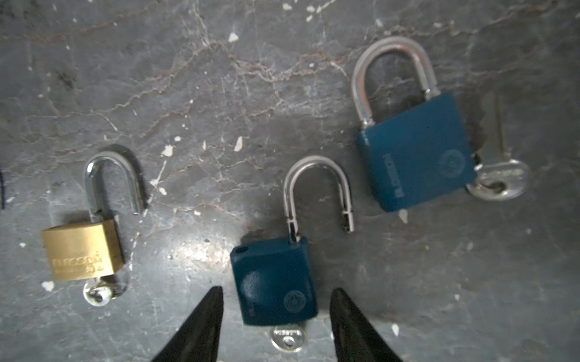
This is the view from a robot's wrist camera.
**Which sideways direction is away from the silver key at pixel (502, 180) for the gripper, left or right?**
left

**Which lateral direction should the padlock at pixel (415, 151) be displaced in so that it is horizontally centred in the frame, the camera remaining stationary?**
left

**If the camera-carrying gripper advances 4cm, do the fingertips stop short of the point even with the silver key?**
No.

**Suppose the gripper extends 3cm forward. Do the fingertips end up beyond the point level with the padlock?**
Yes.

